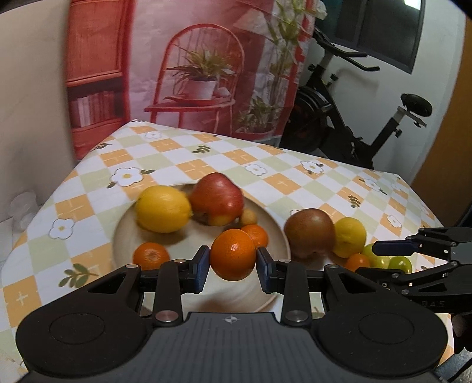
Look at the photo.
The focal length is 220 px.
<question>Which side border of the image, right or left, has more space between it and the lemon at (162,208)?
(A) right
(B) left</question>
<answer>(A)</answer>
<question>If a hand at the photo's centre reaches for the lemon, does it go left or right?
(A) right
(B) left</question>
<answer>(B)</answer>
